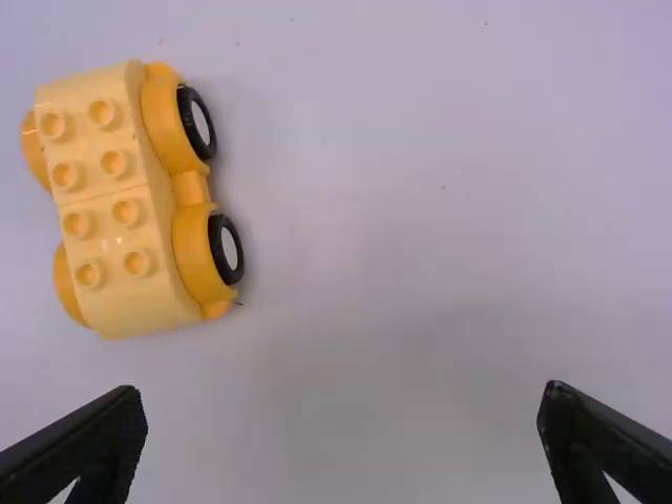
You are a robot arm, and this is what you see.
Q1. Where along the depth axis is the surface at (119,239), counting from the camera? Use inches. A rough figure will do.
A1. ~5 inches

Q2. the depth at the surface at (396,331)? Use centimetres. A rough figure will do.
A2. ~17 centimetres

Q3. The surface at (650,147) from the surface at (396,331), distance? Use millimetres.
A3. ~124 millimetres

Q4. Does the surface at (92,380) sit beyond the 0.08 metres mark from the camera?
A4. yep

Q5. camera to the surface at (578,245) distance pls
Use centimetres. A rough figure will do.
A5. ~16 centimetres

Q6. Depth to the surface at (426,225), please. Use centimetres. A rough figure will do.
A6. ~16 centimetres

